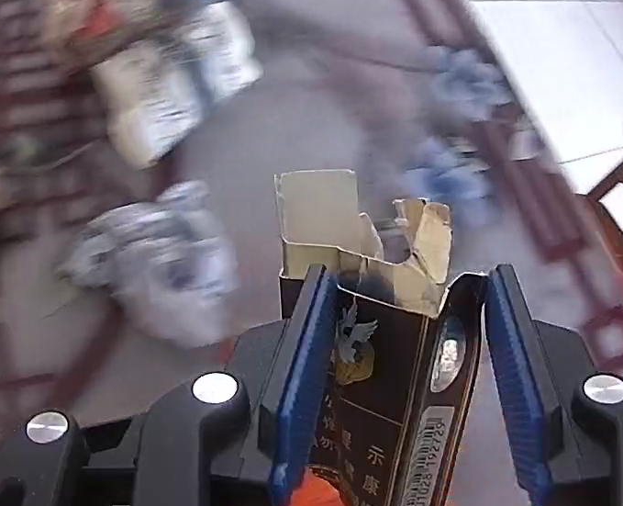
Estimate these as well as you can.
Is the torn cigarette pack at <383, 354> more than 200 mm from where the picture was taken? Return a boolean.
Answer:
False
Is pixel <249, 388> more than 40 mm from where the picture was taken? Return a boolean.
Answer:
True
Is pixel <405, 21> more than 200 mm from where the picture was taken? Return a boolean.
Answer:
True
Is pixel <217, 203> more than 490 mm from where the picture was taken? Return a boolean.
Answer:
False
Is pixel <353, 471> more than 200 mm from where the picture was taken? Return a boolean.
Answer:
False
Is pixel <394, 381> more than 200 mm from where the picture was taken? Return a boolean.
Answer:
False
